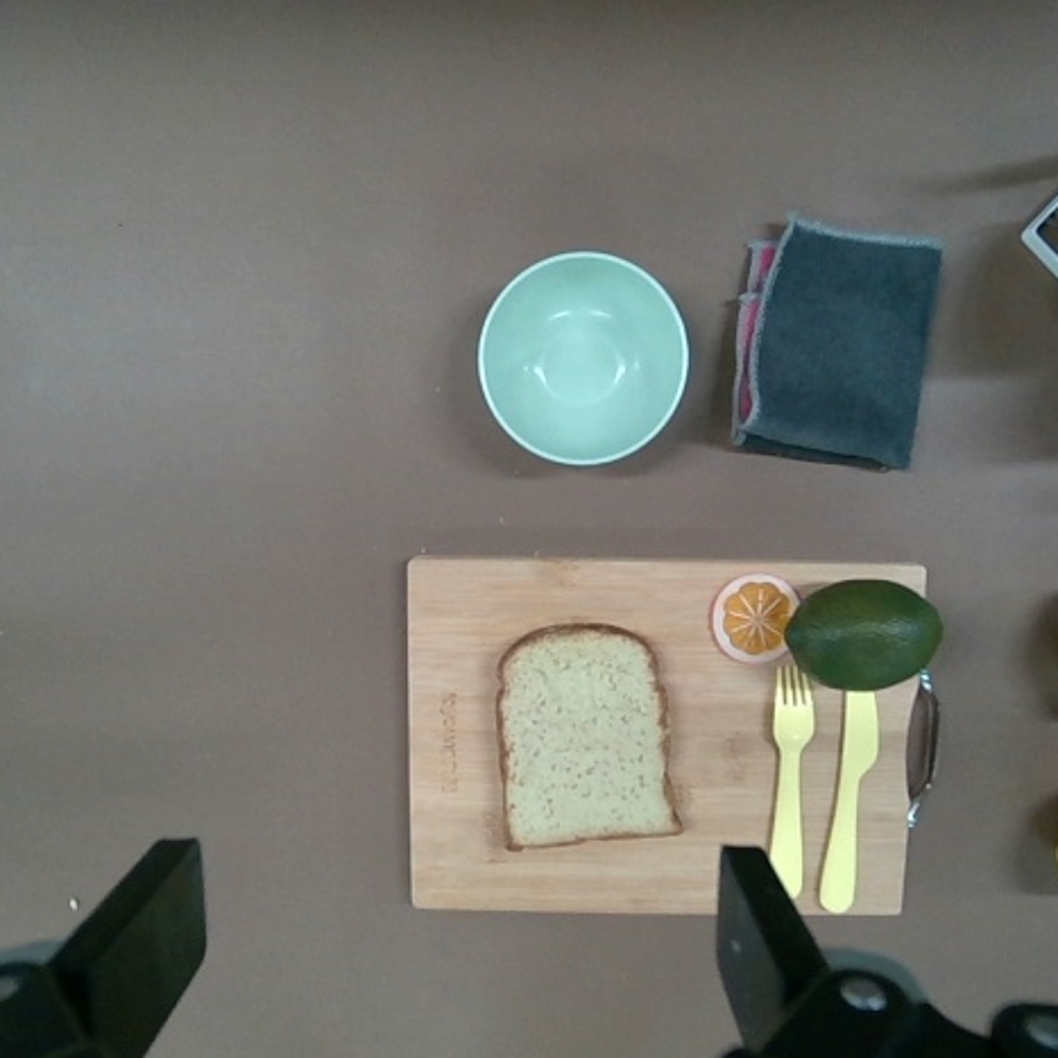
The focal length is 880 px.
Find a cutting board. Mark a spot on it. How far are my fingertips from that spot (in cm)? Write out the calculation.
Where the fingertips would meet: at (469, 866), depth: about 16.4 cm
Cutting board: at (472, 606), depth: about 56.5 cm
Ahead = object depth - fingertip depth = 56.5 - 16.4 = 40.1 cm
Right of the fingertips: about -2.4 cm
Down from the fingertips: about -2.2 cm
Total distance = sqrt(ahead^2 + right^2 + down^2) = sqrt(40.1^2 + (-2.4)^2 + (-2.2)^2) = 40.2 cm
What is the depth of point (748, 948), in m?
0.127
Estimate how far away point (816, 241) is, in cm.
53.3
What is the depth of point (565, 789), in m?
0.575
